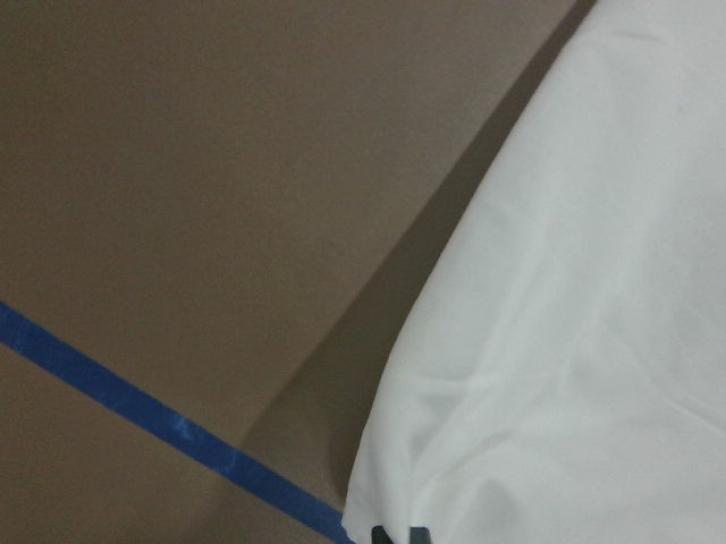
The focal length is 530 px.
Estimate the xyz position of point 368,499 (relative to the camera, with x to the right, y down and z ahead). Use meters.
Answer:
(0.002, 0.075, 0.177)

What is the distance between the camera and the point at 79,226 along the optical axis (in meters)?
0.176

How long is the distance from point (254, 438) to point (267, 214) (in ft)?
0.257

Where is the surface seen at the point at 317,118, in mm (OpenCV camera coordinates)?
(-17, -56, 188)

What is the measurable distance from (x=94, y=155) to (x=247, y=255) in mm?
61

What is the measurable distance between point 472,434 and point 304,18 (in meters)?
0.162

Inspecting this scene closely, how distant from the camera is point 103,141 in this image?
0.587ft

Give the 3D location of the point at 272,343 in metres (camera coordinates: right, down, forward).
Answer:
(-0.032, 0.024, 0.186)

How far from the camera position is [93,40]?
0.178m

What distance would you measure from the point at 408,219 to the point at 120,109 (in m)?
0.108

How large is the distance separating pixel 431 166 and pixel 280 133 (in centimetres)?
5.7

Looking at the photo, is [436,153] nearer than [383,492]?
No

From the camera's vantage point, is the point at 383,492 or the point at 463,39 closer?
the point at 383,492

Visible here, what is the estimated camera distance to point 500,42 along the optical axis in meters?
0.202

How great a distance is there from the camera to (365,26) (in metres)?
0.191

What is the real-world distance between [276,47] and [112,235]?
0.284ft

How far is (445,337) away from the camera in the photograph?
191 millimetres

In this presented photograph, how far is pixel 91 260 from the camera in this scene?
0.579ft

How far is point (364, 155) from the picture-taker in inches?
7.55

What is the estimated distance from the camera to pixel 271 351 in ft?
0.609
